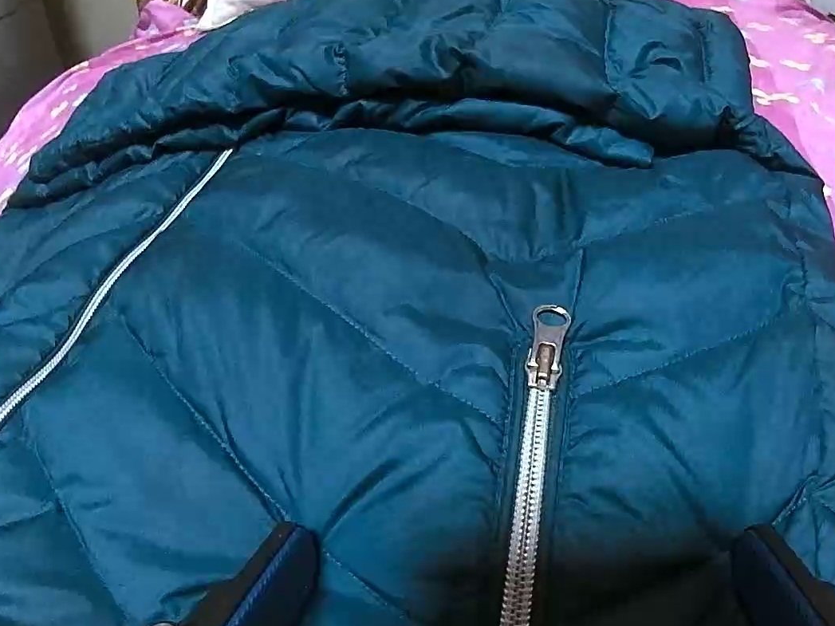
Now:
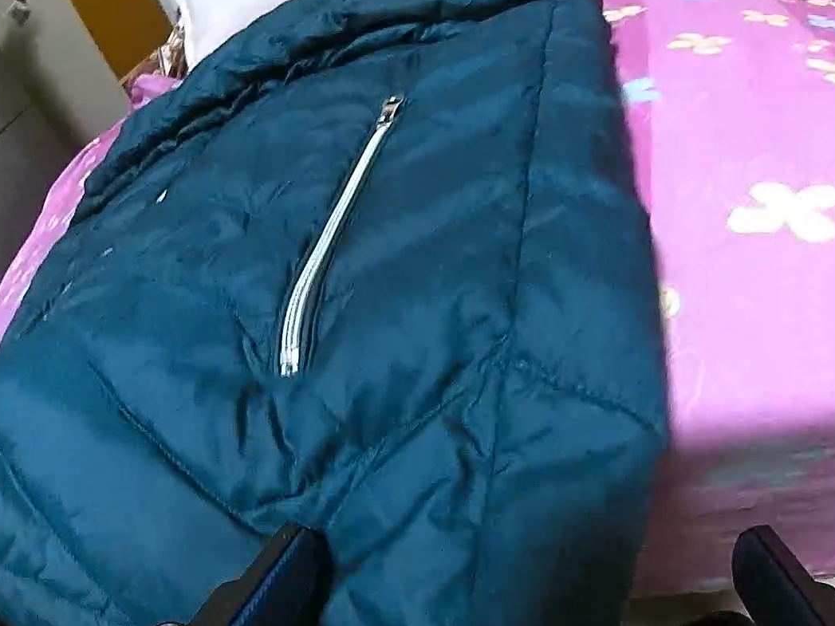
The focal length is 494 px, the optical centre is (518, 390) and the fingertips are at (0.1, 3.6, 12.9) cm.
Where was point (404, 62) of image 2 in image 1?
[549, 185]
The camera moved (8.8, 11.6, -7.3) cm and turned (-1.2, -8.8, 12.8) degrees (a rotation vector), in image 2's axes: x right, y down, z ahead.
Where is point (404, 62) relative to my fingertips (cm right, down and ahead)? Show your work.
Same point in image 1: (549, 185)
Lens distortion: too large to triangulate
Depth by eye ≈ 23.8 cm
Right of the camera ≈ -6.7 cm
Down from the camera ≈ -19.3 cm
Offset = (right, down, depth) - fingertips = (-6.7, -19.3, 23.8) - (0.1, 3.6, 12.9) = (-6.8, -22.9, 10.9) cm
Would closing now pinch that exact spot? no
